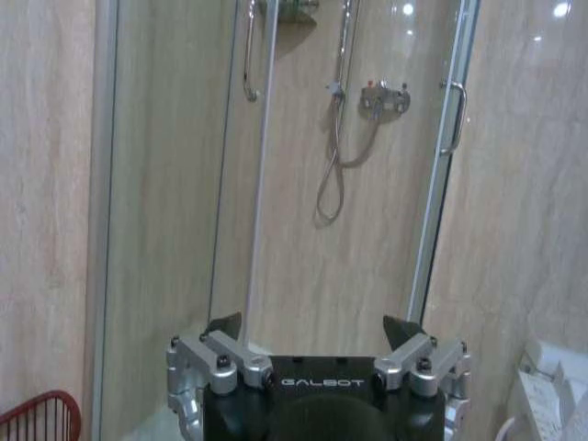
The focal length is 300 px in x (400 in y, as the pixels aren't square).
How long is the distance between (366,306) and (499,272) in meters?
0.534

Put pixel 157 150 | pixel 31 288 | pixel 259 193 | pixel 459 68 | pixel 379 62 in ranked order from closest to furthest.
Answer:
1. pixel 31 288
2. pixel 459 68
3. pixel 157 150
4. pixel 379 62
5. pixel 259 193

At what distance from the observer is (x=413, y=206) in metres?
1.249

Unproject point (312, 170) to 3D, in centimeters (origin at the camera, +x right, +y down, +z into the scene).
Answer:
(6.8, -18.1, 141.6)

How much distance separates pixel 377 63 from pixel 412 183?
0.417m

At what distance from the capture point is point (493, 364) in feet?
3.918

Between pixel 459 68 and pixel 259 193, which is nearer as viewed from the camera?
pixel 459 68

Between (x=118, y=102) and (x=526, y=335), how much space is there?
151.3 centimetres

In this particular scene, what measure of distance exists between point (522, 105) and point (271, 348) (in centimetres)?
133.5

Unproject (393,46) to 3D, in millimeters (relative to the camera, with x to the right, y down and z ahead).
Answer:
(404, -556, 1271)

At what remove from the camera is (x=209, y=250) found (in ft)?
4.098

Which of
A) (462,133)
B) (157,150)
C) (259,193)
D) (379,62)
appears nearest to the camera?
(157,150)

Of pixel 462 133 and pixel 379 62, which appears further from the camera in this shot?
pixel 379 62

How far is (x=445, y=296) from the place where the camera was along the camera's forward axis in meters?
1.248

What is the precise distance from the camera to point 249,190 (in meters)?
1.465

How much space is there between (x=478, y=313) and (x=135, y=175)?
51.13 inches

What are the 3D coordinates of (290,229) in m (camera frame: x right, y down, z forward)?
(-0.037, 0.028, 1.470)

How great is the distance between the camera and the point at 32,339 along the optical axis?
717 millimetres

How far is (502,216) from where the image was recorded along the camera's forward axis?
1161 millimetres

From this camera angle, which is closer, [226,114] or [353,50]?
[226,114]

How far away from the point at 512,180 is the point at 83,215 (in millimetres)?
1433

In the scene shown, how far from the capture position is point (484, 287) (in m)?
1.194

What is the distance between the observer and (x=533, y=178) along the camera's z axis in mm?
1119
